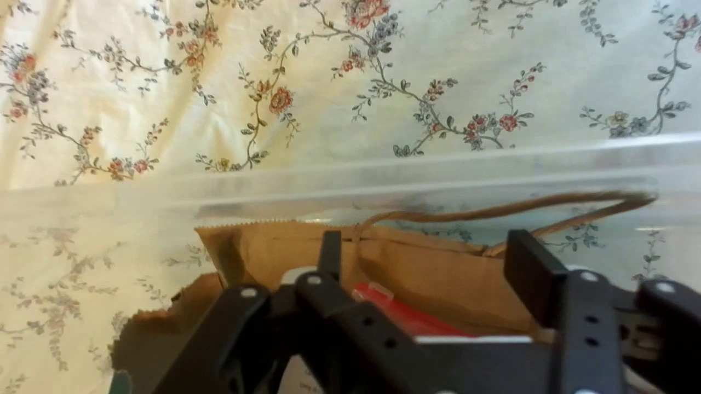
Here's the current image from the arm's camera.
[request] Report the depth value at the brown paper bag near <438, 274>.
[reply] roughly 21.5 cm
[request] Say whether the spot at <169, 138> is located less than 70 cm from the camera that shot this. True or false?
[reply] true
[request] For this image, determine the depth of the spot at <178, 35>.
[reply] roughly 39.5 cm
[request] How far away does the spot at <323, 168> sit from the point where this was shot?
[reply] roughly 37.9 cm
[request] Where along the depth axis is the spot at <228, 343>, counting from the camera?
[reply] roughly 9.3 cm
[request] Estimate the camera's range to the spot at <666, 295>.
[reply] roughly 11.0 cm
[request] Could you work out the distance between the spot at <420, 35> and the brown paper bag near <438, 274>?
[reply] roughly 23.5 cm
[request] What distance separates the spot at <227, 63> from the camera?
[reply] roughly 38.9 cm
